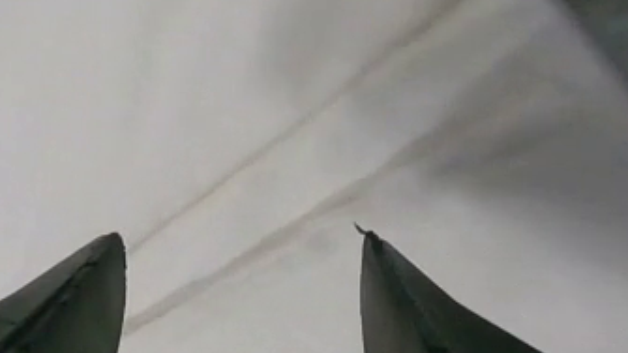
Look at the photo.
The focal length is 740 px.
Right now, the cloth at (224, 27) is 2.4 inches from the gripper tips.
